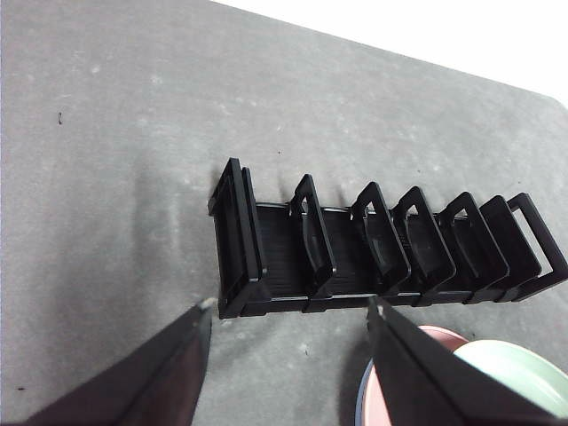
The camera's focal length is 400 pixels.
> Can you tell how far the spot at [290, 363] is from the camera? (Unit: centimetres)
35.8 centimetres
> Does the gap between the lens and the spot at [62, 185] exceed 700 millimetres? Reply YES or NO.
NO
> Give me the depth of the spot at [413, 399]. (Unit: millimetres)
88 millimetres
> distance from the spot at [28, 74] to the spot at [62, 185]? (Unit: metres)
0.140 metres
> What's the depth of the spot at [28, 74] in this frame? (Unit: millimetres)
412 millimetres
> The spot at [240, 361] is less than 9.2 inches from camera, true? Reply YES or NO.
NO
